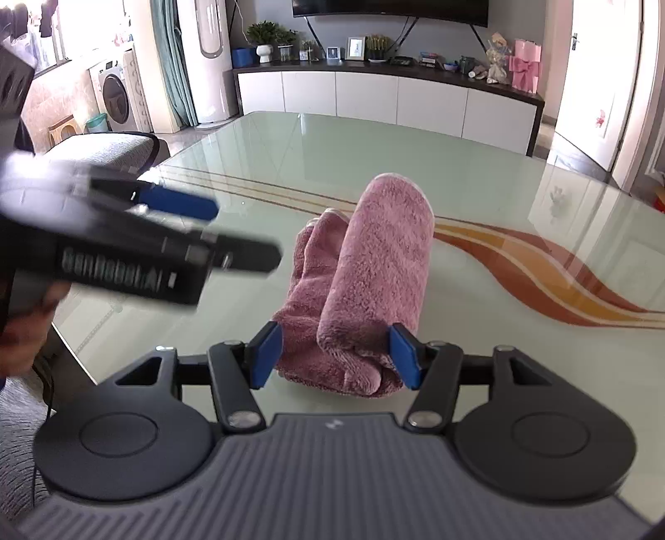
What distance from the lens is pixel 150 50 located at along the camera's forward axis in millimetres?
1719

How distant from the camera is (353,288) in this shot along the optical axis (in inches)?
6.14

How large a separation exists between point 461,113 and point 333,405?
1.69 m

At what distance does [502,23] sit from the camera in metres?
1.20

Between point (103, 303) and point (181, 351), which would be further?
point (103, 303)

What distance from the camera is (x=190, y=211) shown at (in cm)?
16.7

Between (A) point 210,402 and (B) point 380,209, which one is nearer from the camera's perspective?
(B) point 380,209

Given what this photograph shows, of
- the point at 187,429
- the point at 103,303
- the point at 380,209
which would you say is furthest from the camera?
the point at 103,303

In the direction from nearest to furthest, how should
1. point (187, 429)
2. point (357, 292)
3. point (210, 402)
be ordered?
1. point (187, 429)
2. point (357, 292)
3. point (210, 402)

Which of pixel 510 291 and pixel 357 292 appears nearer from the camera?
pixel 357 292

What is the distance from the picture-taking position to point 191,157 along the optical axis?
57.0 centimetres

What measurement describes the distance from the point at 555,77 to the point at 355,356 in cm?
317.4

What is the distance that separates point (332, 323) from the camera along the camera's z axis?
14.7 cm

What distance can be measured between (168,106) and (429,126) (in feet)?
6.61

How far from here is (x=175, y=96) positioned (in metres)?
2.03

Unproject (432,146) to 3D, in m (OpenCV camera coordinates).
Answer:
(0.194, -0.216, 0.553)

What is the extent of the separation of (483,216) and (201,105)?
2.39 meters

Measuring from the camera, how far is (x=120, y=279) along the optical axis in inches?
2.82

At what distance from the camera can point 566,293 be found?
0.906ft

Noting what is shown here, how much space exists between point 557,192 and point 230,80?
2.36m

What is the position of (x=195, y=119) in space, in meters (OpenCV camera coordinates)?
(-1.116, -1.127, 2.175)

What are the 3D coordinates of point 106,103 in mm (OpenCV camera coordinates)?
(-2256, -1536, 2185)

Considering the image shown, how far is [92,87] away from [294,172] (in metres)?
3.42
